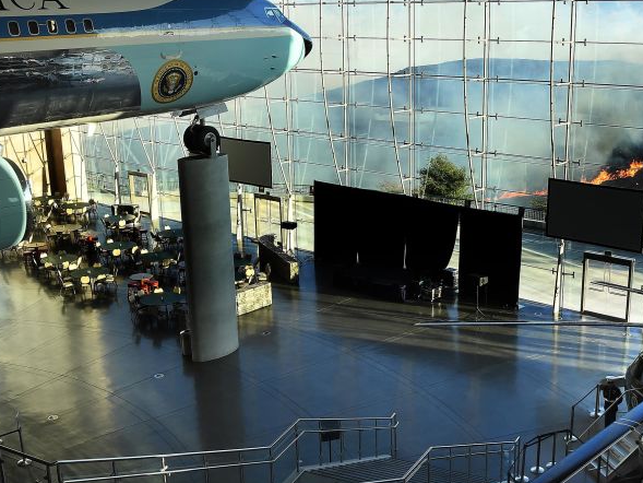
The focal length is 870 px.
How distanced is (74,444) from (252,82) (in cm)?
664

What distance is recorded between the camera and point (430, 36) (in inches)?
830

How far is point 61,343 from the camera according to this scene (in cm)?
1825

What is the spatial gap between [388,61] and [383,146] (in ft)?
9.32

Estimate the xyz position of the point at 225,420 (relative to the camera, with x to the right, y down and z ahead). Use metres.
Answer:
(-1.59, 2.96, 14.51)

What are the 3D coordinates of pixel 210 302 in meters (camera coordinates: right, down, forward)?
(-2.13, 1.17, 16.87)

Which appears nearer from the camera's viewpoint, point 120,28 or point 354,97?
point 120,28

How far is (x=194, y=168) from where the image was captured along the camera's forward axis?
16.3m

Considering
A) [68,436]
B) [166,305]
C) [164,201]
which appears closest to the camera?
[68,436]

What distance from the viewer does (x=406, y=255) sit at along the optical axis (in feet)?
72.0

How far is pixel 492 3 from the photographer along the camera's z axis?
1951 centimetres

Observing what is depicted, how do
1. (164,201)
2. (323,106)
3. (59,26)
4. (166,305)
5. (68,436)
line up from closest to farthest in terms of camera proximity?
(59,26) → (68,436) → (166,305) → (323,106) → (164,201)

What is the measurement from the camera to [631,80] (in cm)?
1997

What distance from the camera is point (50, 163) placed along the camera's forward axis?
32.1 meters

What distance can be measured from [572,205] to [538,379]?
4175 millimetres

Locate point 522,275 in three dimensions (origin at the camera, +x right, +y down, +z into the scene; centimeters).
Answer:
(498, 85, 2130)

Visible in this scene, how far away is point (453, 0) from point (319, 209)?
21.9ft

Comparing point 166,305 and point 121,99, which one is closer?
point 121,99

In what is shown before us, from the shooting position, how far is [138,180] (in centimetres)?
3104

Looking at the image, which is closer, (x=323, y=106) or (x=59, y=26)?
(x=59, y=26)

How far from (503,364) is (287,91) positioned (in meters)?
11.6

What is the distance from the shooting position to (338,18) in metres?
22.9

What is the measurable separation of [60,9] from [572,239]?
1138 cm
